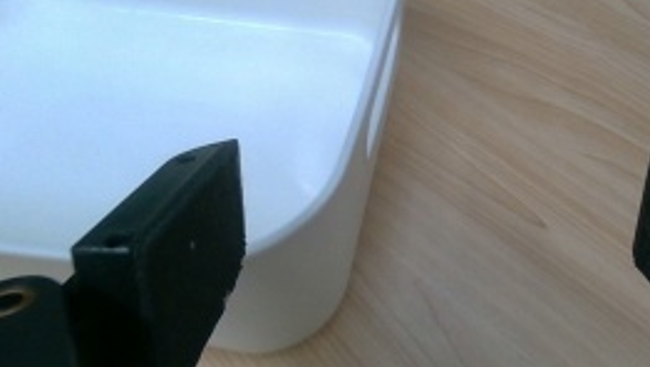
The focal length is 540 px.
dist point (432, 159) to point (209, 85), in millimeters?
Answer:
~125 mm
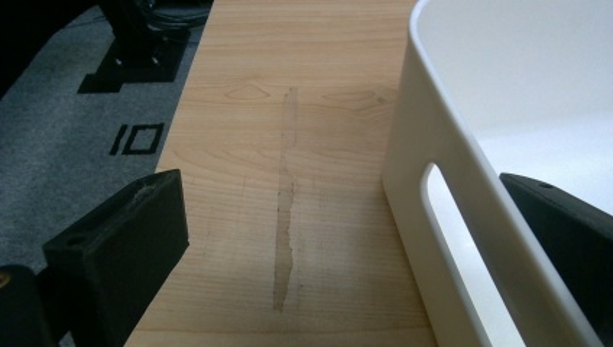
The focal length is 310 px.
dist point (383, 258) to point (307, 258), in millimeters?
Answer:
~38 mm
